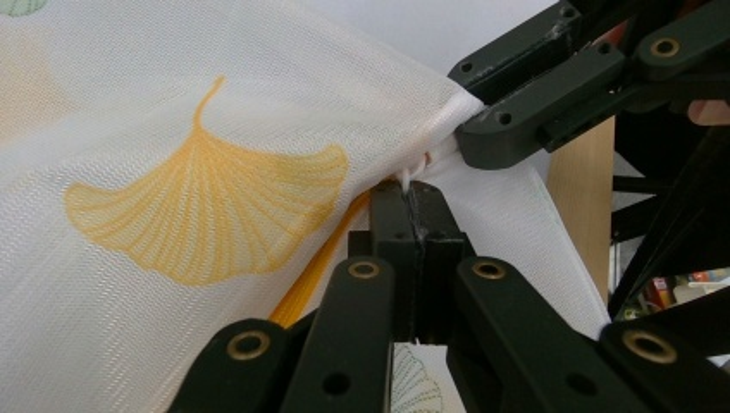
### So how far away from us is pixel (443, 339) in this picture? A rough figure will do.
8 cm.

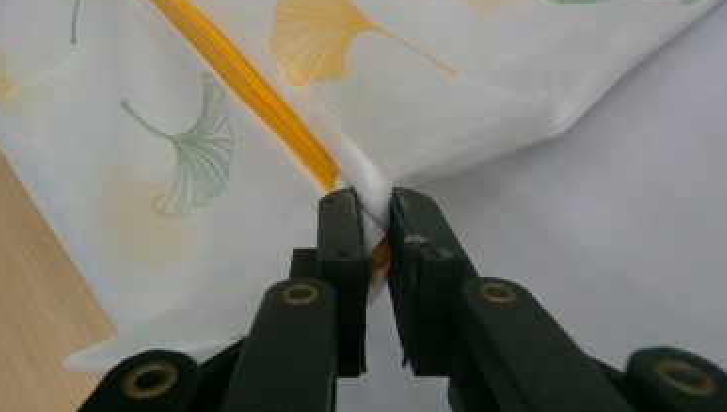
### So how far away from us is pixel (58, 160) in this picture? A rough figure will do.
20 cm.

